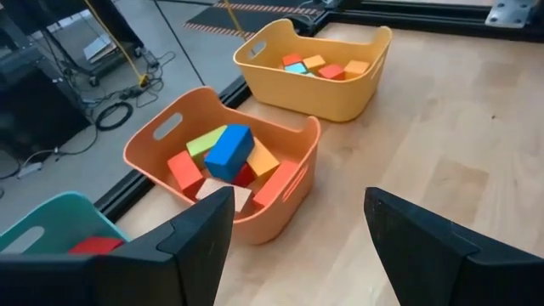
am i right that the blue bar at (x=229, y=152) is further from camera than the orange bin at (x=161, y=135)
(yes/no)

No.

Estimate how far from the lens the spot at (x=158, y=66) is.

2.65 m.

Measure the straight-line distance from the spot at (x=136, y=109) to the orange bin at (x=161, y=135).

2.10 m.

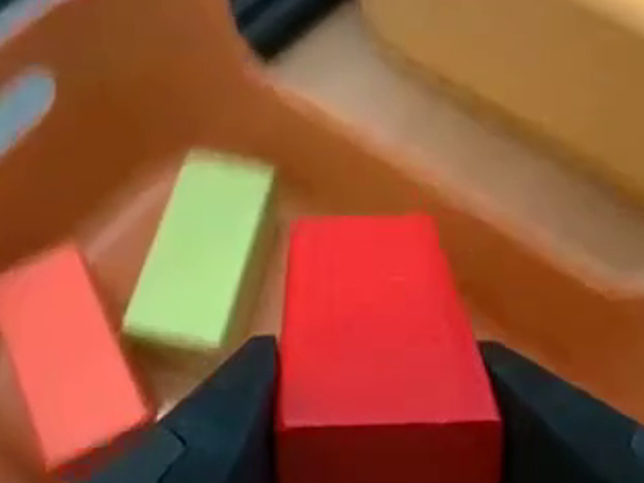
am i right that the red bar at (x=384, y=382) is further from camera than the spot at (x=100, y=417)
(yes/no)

No.

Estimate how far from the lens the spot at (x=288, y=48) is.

0.28 m.

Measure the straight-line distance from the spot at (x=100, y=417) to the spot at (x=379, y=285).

0.10 m.

